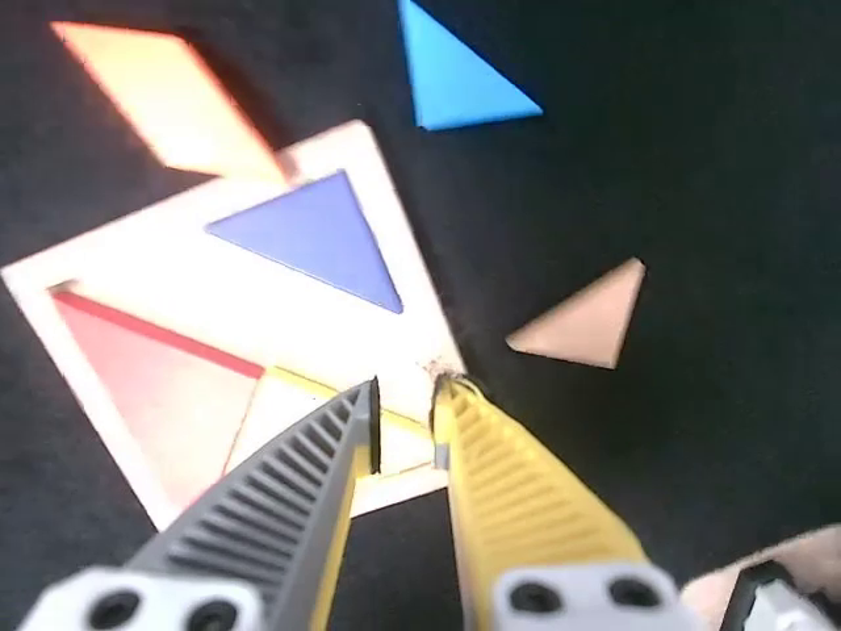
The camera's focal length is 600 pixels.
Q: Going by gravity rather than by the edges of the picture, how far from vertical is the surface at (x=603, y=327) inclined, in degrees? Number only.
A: 81
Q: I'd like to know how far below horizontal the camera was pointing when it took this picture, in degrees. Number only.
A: 70
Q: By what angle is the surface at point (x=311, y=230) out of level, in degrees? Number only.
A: 1
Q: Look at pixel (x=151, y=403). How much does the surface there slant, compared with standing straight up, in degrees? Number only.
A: 89
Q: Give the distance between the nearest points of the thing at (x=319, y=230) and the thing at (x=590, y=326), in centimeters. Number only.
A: 3.6
